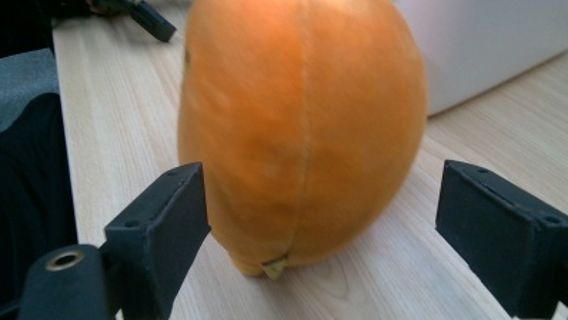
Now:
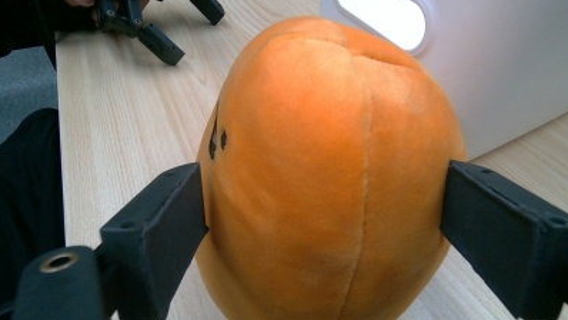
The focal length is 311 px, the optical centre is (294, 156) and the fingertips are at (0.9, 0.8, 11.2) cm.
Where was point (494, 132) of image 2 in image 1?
[472, 76]
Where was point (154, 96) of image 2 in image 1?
[149, 69]
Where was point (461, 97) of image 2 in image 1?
[432, 42]
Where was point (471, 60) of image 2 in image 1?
out of view
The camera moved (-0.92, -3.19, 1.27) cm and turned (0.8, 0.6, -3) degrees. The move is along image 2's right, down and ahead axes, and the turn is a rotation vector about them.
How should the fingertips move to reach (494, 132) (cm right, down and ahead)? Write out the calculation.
Same point in image 1: (472, 76)
Lens distortion: small
With the camera's turn undone = (472, 76) rotated by (-0.8, -0.6, 3) degrees = (471, 90)
Disparity in y = 90 - 132 = -42 px
Pixels from centre = 90 - 156 = -66 px
Depth = (focal length * move down - pixels from centre * move ahead) / disparity = (311 * (-3.19) - (-66) * 1.27) / (-42) = (-992.09 - (-83.82)) / (-42) = -908.27 / (-42) = 21.6 cm
Right of the camera ~ 14.1 cm
Down from the camera ~ -1.7 cm
Offset = (right, down, depth) - fingertips = (14.1, -1.7, 21.6) - (0.9, 0.8, 11.2) = (13.2, -2.5, 10.4) cm
Between the fingers? no
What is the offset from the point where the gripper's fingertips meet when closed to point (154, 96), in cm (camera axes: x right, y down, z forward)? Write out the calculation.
Same point in image 1: (149, 69)
Lens distortion: small
With the camera's turn undone = (149, 69) rotated by (-0.8, -0.6, 3) degrees = (150, 66)
Disparity in y = 66 - 96 = -30 px
Pixels from centre = 66 - 156 = -90 px
Depth = (focal length * move down - pixels from centre * move ahead) / disparity = (311 * (-3.19) - (-90) * 1.27) / (-30) = (-992.09 - (-114.3)) / (-30) = -877.79 / (-30) = 29.3 cm
Right of the camera = (x - centre x) * depth / focal length = (154 - 294) * 29.3 / 311 = -13.2 cm
Down from the camera = (y - centre y) * depth / focal length = (96 - 156) * 29.3 / 311 = -5.7 cm
Offset = (right, down, depth) - fingertips = (-13.2, -5.7, 29.3) - (0.9, 0.8, 11.2) = (-14.1, -6.5, 18.1) cm
Between the fingers? no
